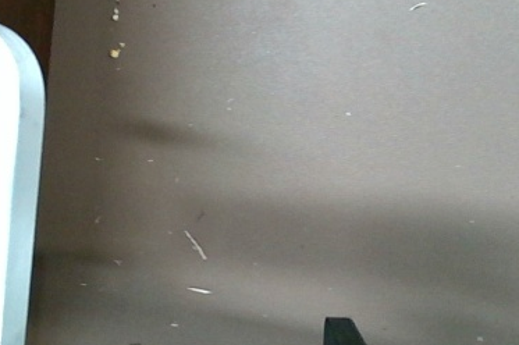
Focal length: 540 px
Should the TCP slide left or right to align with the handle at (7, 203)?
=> left
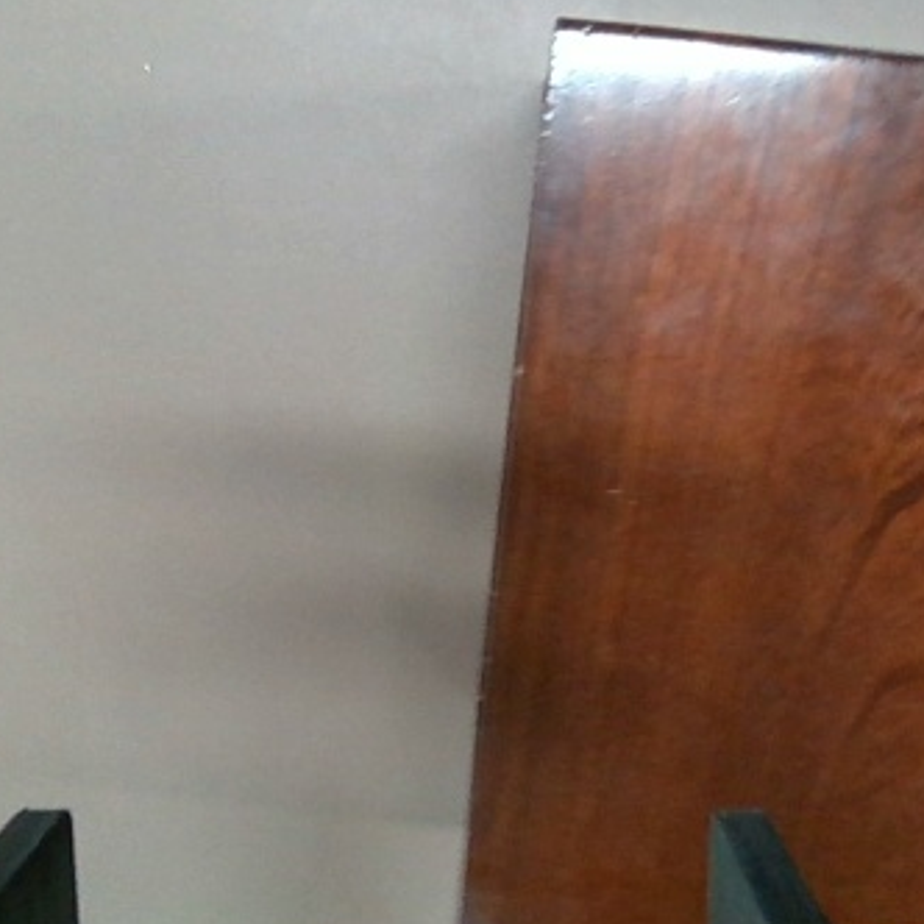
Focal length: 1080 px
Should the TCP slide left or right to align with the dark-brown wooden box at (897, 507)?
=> right
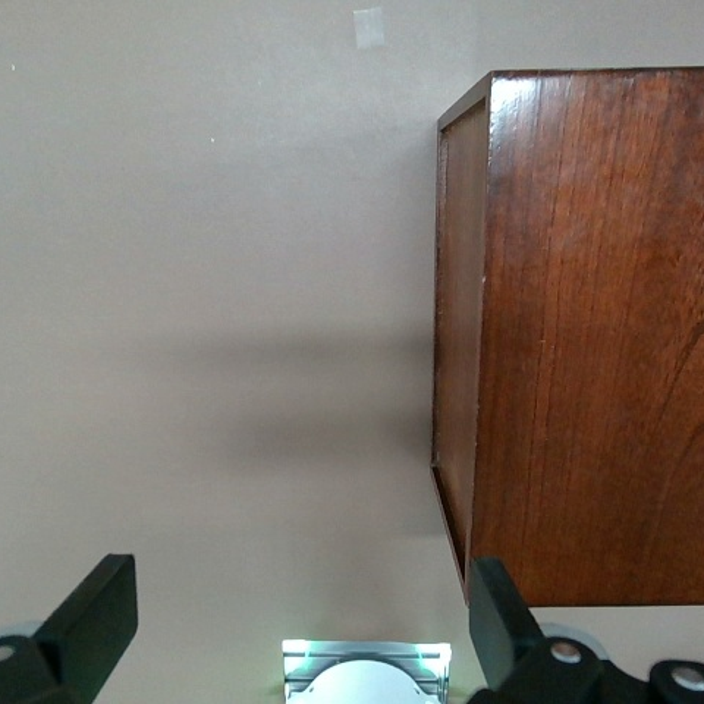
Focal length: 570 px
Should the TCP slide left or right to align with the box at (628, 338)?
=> right
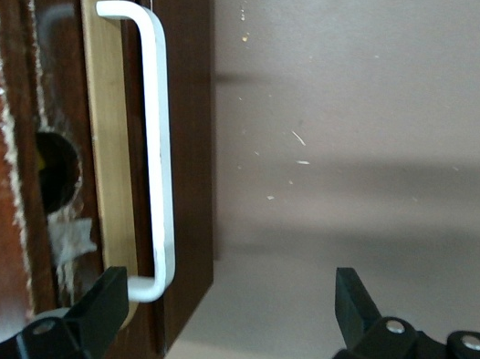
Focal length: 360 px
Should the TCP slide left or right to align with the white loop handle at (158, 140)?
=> left
